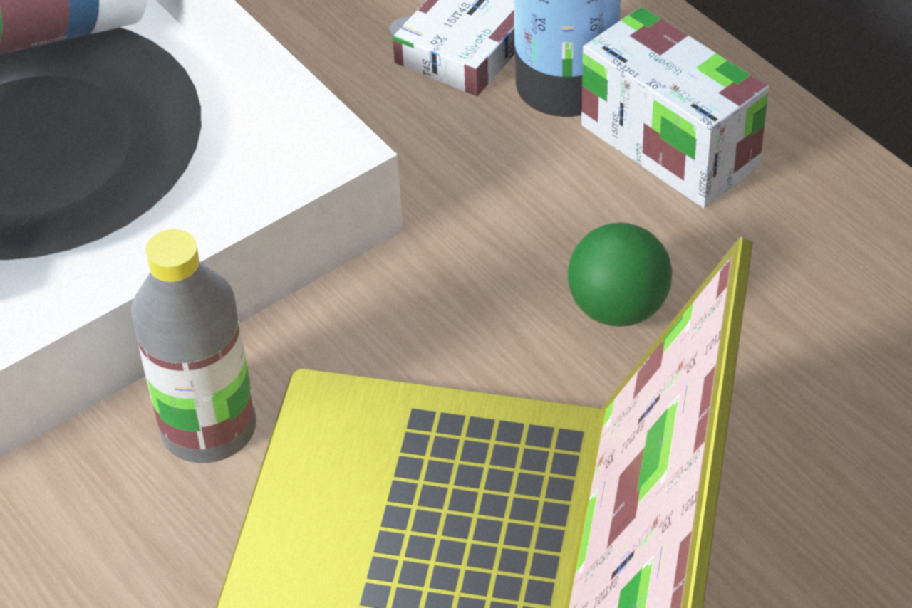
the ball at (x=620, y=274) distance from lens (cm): 128
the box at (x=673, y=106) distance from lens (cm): 136
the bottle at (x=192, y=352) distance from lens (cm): 119
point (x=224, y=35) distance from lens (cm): 147
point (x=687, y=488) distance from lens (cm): 104
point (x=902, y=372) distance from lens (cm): 130
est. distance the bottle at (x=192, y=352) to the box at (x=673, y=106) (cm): 38
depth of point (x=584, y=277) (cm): 129
